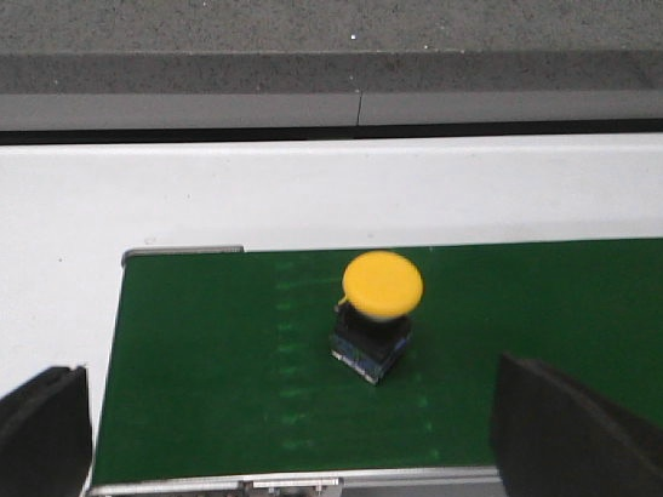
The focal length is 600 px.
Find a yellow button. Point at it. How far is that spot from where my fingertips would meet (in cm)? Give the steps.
Where the fingertips would meet: at (288, 436), depth ≈ 11.6 cm
Yellow button: at (382, 281), depth ≈ 30.0 cm
Forward = object depth - fingertip depth = 30.0 - 11.6 = 18.4 cm
Right of the fingertips ≈ 4.6 cm
Down from the fingertips ≈ -2.5 cm
Distance = sqrt(forward^2 + right^2 + down^2) = sqrt(18.4^2 + 4.6^2 + (-2.5)^2) = 19.1 cm
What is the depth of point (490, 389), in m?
0.336
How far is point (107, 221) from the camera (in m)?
0.494
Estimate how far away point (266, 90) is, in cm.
50.8
